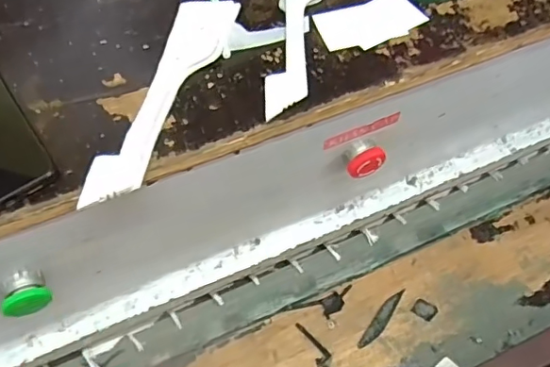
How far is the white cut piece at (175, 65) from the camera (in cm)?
43.4
